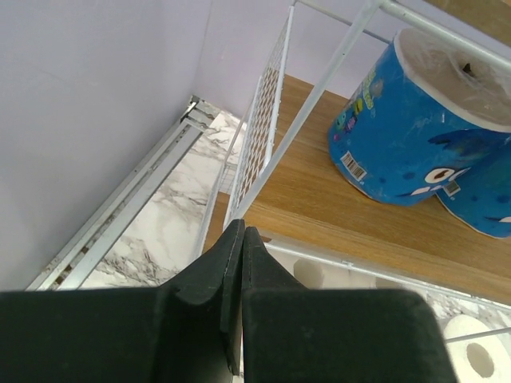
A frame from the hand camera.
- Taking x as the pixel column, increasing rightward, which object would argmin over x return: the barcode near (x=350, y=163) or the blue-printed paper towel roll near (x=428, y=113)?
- The barcode.
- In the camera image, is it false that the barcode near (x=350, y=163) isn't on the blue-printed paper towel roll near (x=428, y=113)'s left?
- Yes.
